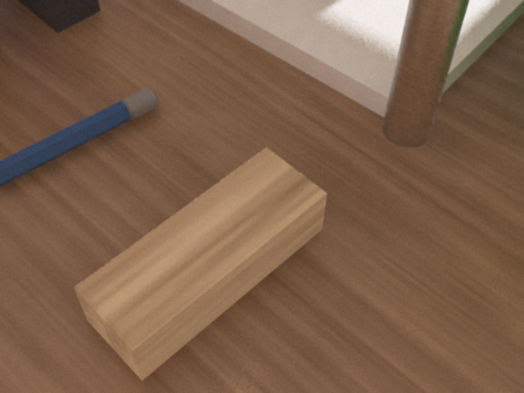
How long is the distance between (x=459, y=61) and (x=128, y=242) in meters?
0.15

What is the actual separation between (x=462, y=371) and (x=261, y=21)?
161mm

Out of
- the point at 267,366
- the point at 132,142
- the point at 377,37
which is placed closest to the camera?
the point at 267,366

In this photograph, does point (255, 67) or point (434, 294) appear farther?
point (255, 67)

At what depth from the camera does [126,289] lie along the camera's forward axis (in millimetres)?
194

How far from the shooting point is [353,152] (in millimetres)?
256

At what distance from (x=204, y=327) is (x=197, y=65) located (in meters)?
0.12

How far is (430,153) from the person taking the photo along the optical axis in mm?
256

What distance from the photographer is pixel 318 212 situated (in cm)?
22.1

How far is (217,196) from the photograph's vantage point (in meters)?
0.21

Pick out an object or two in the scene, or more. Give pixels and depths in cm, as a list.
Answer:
- block (201, 260): 20.0 cm

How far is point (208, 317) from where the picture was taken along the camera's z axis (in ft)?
0.68

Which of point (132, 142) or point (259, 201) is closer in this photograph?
point (259, 201)

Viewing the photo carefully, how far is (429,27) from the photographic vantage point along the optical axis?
21.4cm

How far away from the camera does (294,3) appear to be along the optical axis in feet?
0.96

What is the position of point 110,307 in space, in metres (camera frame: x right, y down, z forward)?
(-0.042, 0.031, 0.190)

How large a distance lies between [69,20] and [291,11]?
3.77 inches

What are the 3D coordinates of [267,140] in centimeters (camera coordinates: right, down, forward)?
(0.2, -2.1, 25.9)
